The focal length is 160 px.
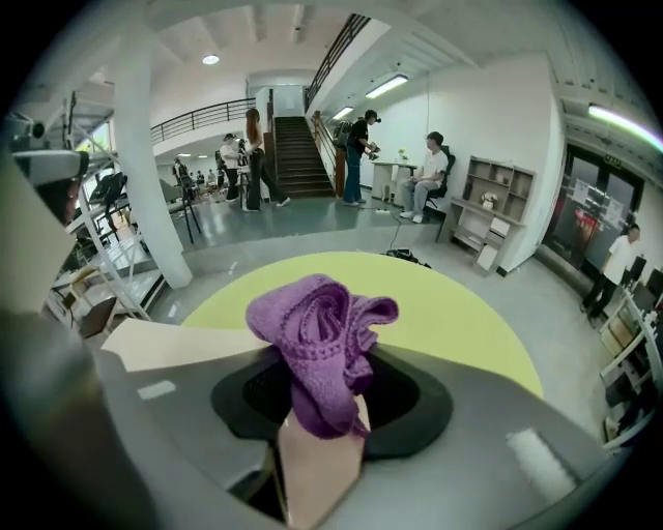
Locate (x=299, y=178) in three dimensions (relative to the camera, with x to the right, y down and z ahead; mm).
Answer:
(-734, -2002, 3273)

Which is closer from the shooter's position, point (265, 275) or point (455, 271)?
point (265, 275)

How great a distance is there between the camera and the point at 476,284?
1331mm

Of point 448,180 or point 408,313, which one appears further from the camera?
point 448,180

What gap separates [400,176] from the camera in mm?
2404

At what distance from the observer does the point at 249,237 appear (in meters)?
1.498

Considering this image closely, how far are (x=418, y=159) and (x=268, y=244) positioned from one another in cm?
294.9

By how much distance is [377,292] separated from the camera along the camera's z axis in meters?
0.282

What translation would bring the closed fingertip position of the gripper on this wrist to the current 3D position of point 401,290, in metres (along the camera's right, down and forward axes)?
(0.140, -0.006, 0.176)

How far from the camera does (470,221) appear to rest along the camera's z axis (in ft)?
5.682

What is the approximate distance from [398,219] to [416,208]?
307 millimetres

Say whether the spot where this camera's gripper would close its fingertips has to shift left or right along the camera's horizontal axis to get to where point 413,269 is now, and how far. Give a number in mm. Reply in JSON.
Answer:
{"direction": "right", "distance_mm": 190}

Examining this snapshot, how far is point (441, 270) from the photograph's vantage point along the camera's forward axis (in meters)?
1.533

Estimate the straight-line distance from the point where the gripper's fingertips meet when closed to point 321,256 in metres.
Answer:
0.273

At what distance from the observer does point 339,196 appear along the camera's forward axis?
317.4cm

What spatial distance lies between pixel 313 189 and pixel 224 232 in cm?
218.1

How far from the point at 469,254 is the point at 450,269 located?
2.417 feet

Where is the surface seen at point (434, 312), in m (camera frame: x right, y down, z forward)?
(0.180, 0.081, 0.239)

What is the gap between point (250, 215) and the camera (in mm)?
2118

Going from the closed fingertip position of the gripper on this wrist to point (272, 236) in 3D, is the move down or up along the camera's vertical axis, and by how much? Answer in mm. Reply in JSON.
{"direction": "up", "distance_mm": 348}

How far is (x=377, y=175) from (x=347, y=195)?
3.427 feet

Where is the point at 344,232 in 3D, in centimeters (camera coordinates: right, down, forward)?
(13.5, -35.8, 165.1)

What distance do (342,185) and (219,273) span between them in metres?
2.818

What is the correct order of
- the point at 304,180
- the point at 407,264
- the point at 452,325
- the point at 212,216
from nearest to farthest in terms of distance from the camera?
the point at 452,325
the point at 407,264
the point at 212,216
the point at 304,180

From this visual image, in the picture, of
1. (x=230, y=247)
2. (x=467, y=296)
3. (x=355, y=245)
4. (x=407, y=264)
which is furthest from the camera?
(x=355, y=245)

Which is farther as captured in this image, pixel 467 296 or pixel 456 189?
pixel 456 189

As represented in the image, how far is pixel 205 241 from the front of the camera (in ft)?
4.766
